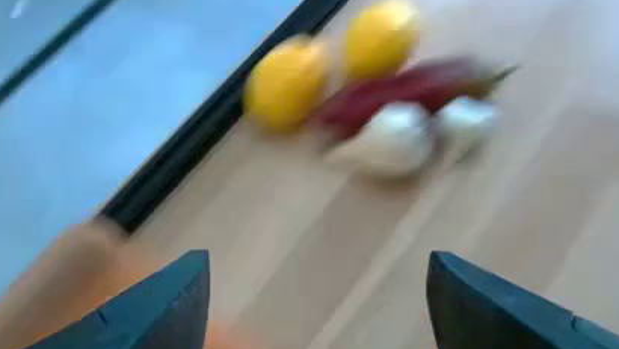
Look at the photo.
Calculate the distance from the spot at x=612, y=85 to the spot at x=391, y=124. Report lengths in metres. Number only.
0.174

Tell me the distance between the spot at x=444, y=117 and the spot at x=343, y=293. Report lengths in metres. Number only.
0.135

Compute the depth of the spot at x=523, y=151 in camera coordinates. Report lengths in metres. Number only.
0.346

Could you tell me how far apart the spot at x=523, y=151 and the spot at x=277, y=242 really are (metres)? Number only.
0.181

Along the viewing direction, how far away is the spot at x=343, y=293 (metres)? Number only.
0.309

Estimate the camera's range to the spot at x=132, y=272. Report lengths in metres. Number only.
0.318

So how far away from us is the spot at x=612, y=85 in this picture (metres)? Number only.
0.366

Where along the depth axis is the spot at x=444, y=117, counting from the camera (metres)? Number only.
0.334

